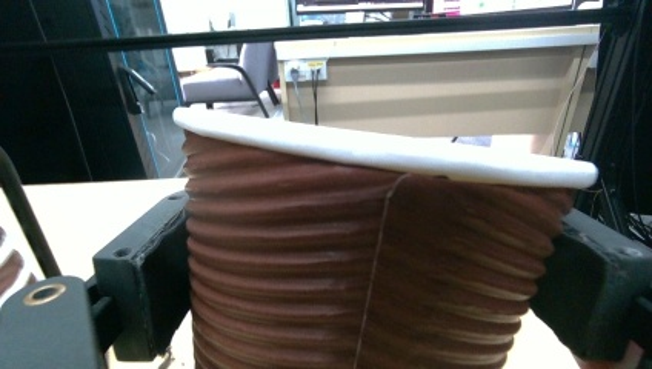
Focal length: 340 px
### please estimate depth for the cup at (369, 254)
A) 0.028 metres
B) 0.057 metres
B) 0.057 metres

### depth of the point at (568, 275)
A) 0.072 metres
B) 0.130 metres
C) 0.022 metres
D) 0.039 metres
A) 0.072 metres

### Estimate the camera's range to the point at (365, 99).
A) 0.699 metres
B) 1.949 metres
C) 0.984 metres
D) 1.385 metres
D) 1.385 metres

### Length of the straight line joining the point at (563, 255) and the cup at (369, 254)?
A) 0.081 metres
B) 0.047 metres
B) 0.047 metres

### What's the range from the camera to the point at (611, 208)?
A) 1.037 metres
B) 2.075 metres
A) 1.037 metres

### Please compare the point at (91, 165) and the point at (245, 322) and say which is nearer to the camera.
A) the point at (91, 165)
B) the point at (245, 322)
B) the point at (245, 322)

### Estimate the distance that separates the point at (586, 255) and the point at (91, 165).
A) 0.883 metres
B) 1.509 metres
B) 1.509 metres

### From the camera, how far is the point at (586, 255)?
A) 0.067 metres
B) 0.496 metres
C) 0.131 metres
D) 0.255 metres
A) 0.067 metres

